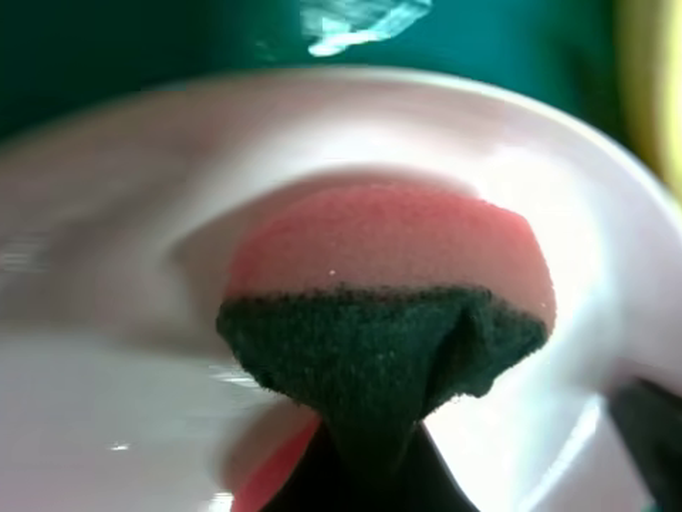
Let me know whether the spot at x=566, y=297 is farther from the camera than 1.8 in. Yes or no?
yes
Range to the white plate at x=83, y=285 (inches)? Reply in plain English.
3.4 in, roughly.
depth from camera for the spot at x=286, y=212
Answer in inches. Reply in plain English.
Roughly 3.4 in.
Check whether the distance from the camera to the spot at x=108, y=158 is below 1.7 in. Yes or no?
no
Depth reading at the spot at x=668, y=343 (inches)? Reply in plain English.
4.7 in.
